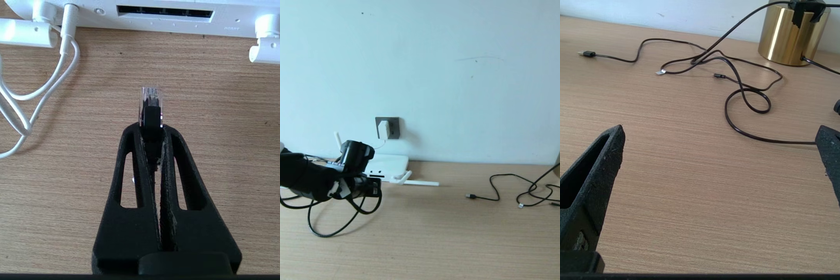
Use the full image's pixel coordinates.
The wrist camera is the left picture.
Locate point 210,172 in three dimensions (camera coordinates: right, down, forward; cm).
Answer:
(4.3, 2.0, 15.7)

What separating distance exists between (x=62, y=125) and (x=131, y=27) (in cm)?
7.8

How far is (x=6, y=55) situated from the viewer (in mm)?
170

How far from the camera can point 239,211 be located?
15.4cm

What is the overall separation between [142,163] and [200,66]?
0.092 metres

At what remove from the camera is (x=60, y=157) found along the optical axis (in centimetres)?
16.2

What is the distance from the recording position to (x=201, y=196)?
0.088 m

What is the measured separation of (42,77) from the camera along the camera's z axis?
168 mm

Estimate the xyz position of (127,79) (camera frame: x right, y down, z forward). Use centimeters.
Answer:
(-0.8, -4.0, 16.5)

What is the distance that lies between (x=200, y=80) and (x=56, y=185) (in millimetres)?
114

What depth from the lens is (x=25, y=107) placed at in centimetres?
16.6

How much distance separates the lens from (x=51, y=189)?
16.0cm

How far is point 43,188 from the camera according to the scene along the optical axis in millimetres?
160

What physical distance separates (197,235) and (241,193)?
0.094 metres

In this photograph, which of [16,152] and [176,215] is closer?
[176,215]

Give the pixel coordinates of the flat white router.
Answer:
(164,11)

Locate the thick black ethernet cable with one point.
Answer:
(150, 105)

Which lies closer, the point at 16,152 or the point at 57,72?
the point at 57,72
